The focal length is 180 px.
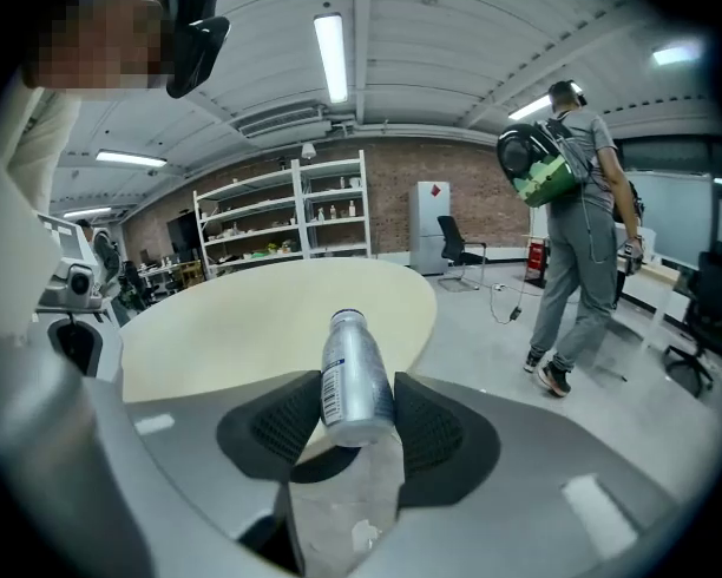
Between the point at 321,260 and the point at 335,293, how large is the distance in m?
0.520

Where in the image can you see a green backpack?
(547, 181)

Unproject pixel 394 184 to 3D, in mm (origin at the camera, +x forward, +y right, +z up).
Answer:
(2953, 616, 1910)

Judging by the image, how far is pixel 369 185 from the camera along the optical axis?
296.0 cm

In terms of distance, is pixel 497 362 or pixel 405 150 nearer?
pixel 497 362

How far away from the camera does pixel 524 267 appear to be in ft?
9.993

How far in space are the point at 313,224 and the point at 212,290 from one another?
219.3 cm

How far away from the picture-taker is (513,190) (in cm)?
290.7

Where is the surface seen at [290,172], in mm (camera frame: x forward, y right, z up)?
(2276, -1048, 1734)

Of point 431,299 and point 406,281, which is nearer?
point 431,299

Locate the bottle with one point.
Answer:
[353, 375]

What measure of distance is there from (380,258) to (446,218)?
158.1 centimetres

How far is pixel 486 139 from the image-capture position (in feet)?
7.615

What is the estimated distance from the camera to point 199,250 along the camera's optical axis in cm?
285.8

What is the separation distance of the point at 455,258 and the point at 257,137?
3489 millimetres

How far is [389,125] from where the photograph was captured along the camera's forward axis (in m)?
2.232

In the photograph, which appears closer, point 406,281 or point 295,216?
point 406,281

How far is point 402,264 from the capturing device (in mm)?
3466

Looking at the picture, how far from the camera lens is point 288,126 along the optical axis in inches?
80.45
